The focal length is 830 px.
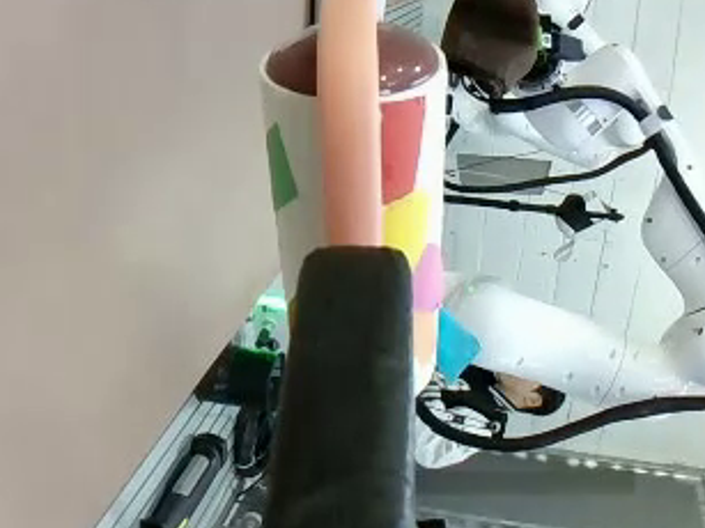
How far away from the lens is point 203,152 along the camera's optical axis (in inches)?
22.40

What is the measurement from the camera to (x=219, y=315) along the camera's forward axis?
653 mm

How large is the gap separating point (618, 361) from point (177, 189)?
75.6 cm

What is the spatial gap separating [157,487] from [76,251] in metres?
0.591

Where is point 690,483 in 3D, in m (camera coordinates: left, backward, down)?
(-1.968, -4.433, 1.235)

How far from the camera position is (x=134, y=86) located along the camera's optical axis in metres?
0.445

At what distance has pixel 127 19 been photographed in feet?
1.391

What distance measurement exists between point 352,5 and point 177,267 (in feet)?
1.365

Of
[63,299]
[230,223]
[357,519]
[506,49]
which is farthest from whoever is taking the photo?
[506,49]

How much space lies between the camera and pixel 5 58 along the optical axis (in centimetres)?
32.1

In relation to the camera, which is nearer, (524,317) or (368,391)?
(368,391)

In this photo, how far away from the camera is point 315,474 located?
0.104 meters

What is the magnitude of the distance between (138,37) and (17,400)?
0.688 ft

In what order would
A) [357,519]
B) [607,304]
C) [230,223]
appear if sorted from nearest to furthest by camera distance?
1. [357,519]
2. [230,223]
3. [607,304]

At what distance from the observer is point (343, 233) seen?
0.503ft

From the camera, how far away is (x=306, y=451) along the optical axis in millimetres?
107

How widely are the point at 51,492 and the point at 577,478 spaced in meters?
4.363

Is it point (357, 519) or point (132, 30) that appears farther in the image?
point (132, 30)

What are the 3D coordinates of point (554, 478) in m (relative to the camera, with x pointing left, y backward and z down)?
(-1.126, -4.395, 1.167)

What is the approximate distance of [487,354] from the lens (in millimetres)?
1074

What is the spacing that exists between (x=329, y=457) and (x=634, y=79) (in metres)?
1.160

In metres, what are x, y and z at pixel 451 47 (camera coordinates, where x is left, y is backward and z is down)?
(-0.114, -0.924, -0.247)

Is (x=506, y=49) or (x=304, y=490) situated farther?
(x=506, y=49)
